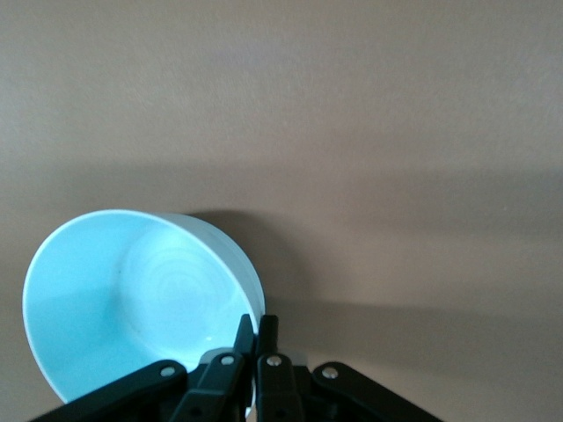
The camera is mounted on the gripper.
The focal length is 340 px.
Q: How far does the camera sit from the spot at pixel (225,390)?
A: about 10.0 cm
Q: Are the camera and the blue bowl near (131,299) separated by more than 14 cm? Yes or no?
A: yes
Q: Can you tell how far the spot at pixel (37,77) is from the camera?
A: about 19.4 cm
